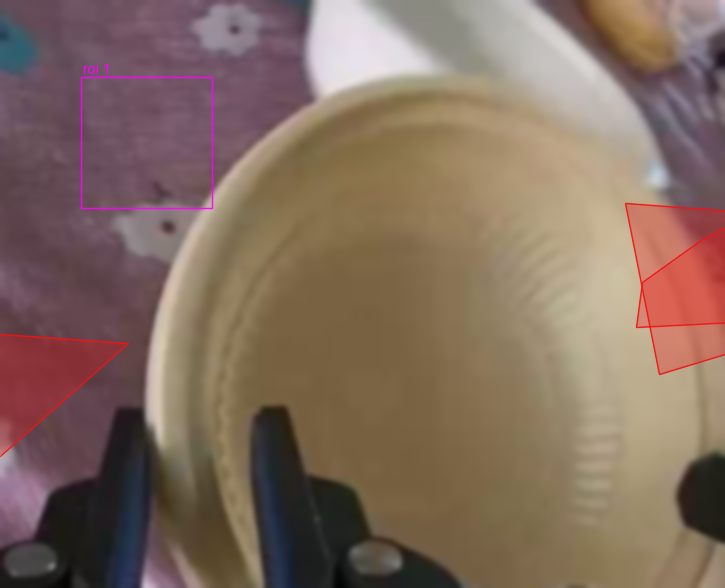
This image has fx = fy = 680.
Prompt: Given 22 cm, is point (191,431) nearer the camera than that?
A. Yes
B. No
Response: A. Yes

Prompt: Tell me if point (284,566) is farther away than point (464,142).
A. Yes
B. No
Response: B. No

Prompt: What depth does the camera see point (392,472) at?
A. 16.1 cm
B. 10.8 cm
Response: A. 16.1 cm

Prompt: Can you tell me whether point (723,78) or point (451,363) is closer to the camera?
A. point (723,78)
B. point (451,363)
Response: B. point (451,363)

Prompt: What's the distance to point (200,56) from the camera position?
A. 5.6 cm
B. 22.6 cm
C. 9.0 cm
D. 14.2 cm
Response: B. 22.6 cm

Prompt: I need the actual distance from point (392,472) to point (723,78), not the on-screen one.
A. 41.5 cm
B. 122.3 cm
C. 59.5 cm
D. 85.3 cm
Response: A. 41.5 cm

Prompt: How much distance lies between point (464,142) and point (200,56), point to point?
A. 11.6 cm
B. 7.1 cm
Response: A. 11.6 cm

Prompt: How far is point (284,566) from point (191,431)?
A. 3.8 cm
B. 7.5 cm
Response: A. 3.8 cm

